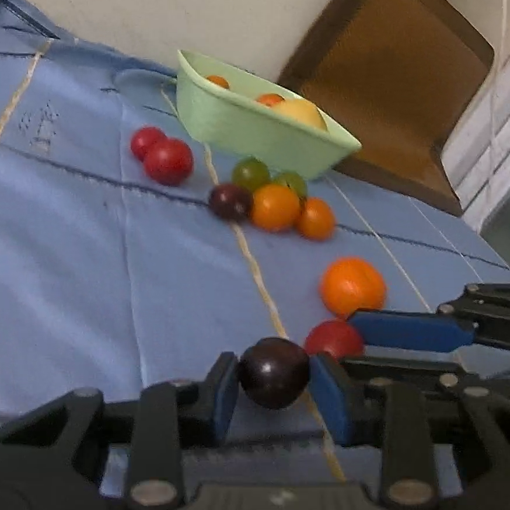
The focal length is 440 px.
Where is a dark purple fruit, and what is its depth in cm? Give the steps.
Pixel: (275, 373)
Edge pixels: (248, 397), (299, 346)
Apparent span = sqrt((299 - 248)^2 + (397 - 346)^2) = 72 px
Actual span: about 2.6 cm
Distance = focal length * actual span / apparent span = 440 * 2.6 / 72 = 15.9 cm
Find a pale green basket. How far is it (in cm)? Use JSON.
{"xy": [258, 132], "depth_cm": 33.9}
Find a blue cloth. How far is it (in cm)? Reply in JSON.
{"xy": [38, 238], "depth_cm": 17.0}
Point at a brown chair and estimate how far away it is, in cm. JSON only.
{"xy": [388, 63], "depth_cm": 55.3}
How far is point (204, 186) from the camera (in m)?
0.287
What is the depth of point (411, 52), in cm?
55.0
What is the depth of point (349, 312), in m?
0.238
